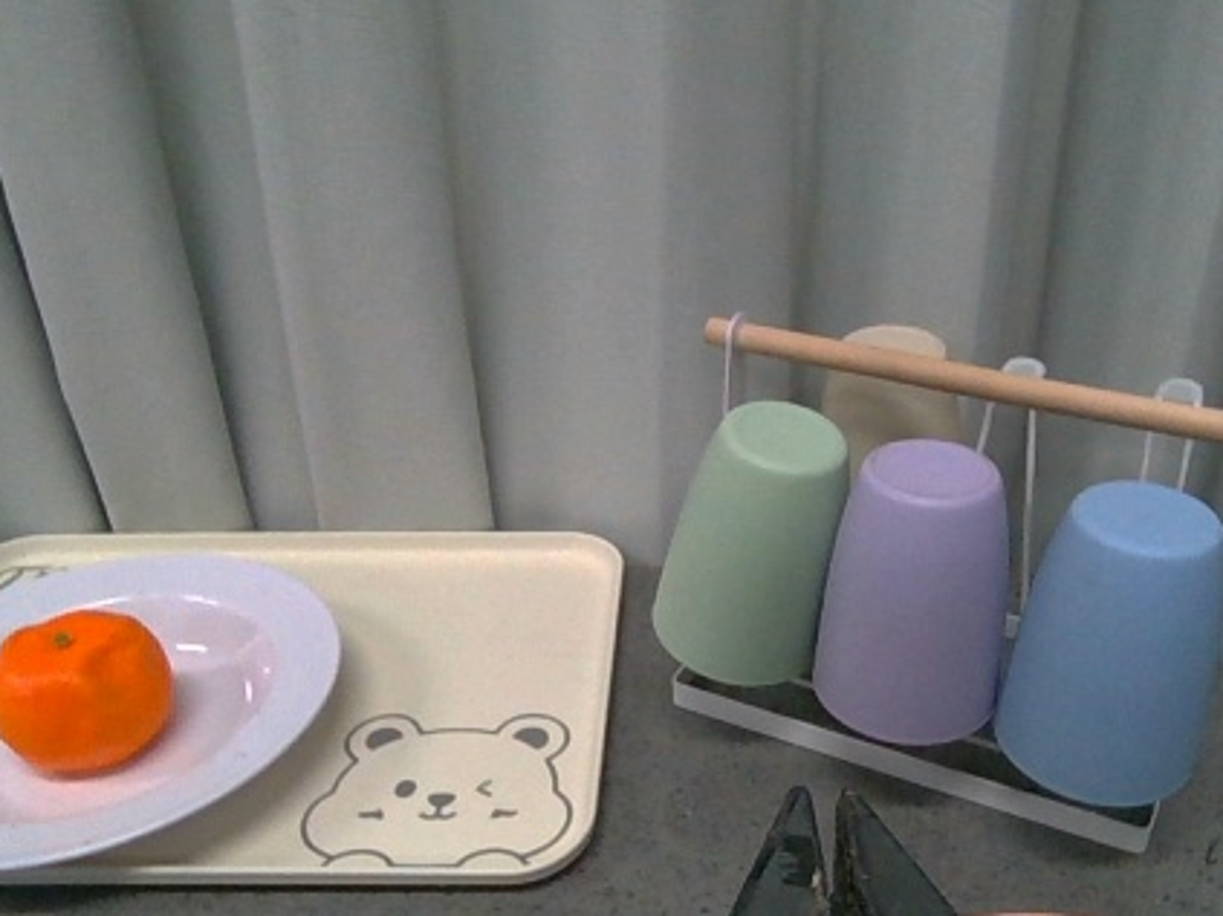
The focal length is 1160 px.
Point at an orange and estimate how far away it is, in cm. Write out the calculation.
Pixel: (82, 689)
Edges: (80, 611), (80, 772)
Size in the image = 772 - 611 = 161 px
Real size ≈ 7.0 cm
Distance = focal length * real size / size in the image = 1160 * 7.0 / 161 = 50.4 cm
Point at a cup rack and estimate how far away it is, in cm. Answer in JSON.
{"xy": [970, 770], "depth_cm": 49.0}
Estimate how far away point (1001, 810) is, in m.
0.496
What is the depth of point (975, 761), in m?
0.490
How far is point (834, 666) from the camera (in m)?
0.454
